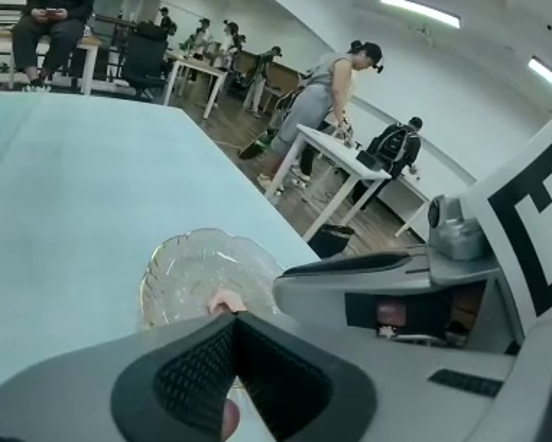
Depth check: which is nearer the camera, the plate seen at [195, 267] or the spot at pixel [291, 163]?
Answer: plate seen at [195, 267]
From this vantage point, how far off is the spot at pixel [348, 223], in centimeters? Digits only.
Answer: 246.7
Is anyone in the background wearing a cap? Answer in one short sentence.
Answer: Yes, someone in the background is wearing a dark cap.
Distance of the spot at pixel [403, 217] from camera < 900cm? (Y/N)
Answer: Y.
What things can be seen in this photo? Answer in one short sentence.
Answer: There is a gripper, a clear dish, a pale blue tabletop, white tables, chairs and several people.
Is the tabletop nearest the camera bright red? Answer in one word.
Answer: No
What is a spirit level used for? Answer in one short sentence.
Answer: A spirit level is used to check whether a surface is perfectly horizontal or vertical.
